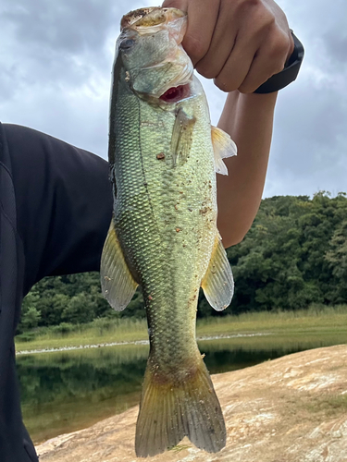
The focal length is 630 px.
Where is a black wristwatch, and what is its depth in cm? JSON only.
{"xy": [286, 72], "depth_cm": 58.7}
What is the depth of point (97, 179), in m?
0.670
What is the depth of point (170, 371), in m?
0.541
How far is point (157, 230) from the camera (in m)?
0.550
